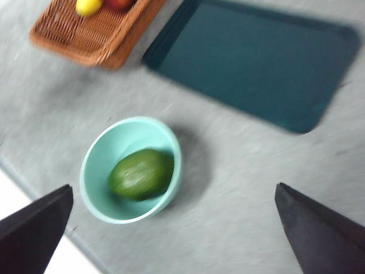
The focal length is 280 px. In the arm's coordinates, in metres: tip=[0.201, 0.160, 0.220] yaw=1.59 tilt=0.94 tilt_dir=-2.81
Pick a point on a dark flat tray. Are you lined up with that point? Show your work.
Dark flat tray: at (255, 56)
Spot straight below the gripper: (246, 242)
Gap right in the image ≈ 0.040 m
Gap up in the image ≈ 0.230 m
Image right, in the arm's axes = (cos(yaw), sin(yaw)) = (cos(1.59), sin(1.59)) = (-0.019, 1.000)
Image up, in the arm's axes = (-sin(yaw), cos(yaw)) = (-1.000, -0.019)
Move = gap right × image right + gap up × image up = 0.040 × (-0.019, 1.000) + 0.230 × (-1.000, -0.019) = (-0.231, 0.036) m
Target = tip + move = (0.201, 0.160) + (-0.231, 0.036) = (-0.030, 0.196) m
Length of the move = √((-0.231)² + 0.036²) = 0.234 m
Lined up (within 0.02 m)? 0.234 ≥ 0.02, so no
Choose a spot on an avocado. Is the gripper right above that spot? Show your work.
Avocado: at (139, 173)
Spot straight below the gripper: (246, 242)
Gap right in the image ≈ -0.095 m
Gap up in the image ≈ 0.065 m
Image right, in the arm's axes = (cos(yaw), sin(yaw)) = (cos(1.59), sin(1.59)) = (-0.019, 1.000)
Image up, in the arm's axes = (-sin(yaw), cos(yaw)) = (-1.000, -0.019)
Move = gap right × image right + gap up × image up = -0.095 × (-0.019, 1.000) + 0.065 × (-1.000, -0.019) = (-0.063, -0.096) m
Target = tip + move = (0.201, 0.160) + (-0.063, -0.096) = (0.138, 0.064) m
Length of the move = √((-0.063)² + (-0.096)²) = 0.115 m
Lined up (within 0.02 m)? 0.115 ≥ 0.02, so no
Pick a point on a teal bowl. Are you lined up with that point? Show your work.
Teal bowl: at (99, 164)
Spot straight below the gripper: (246, 242)
Gap right in the image ≈ -0.156 m
Gap up in the image ≈ 0.087 m
Image right, in the arm's axes = (cos(yaw), sin(yaw)) = (cos(1.59), sin(1.59)) = (-0.019, 1.000)
Image up, in the arm's axes = (-sin(yaw), cos(yaw)) = (-1.000, -0.019)
Move = gap right × image right + gap up × image up = -0.156 × (-0.019, 1.000) + 0.087 × (-1.000, -0.019) = (-0.084, -0.158) m
Target = tip + move = (0.201, 0.160) + (-0.084, -0.158) = (0.117, 0.002) m
Length of the move = √((-0.084)² + (-0.158)²) = 0.179 m
Lined up (within 0.02 m)? 0.179 ≥ 0.02, so no
